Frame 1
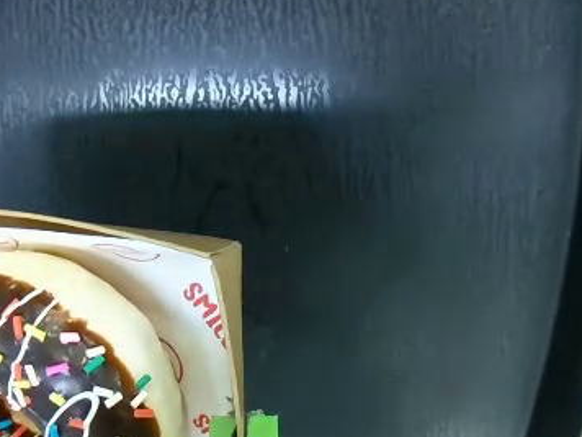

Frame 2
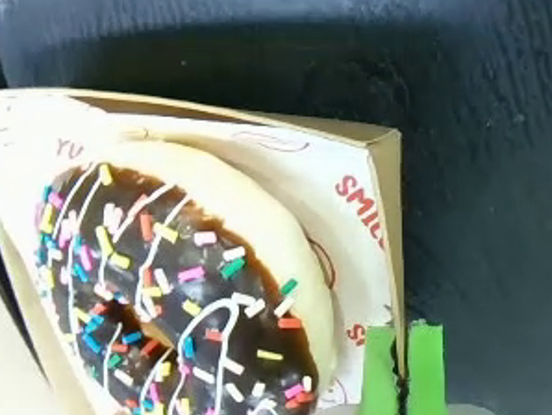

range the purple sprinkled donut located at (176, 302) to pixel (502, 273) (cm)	10
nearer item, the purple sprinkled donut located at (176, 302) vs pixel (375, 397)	pixel (375, 397)
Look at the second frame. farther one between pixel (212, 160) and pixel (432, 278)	pixel (432, 278)
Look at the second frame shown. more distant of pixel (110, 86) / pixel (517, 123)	pixel (110, 86)
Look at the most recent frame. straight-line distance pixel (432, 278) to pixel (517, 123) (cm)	6
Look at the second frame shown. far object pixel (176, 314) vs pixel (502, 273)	pixel (502, 273)
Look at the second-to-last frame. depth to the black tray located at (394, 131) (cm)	22
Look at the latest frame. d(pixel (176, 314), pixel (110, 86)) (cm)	8
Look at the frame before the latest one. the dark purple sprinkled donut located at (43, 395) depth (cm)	13
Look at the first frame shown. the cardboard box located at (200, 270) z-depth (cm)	14
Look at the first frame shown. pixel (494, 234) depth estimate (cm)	23
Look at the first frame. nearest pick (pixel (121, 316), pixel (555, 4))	pixel (121, 316)
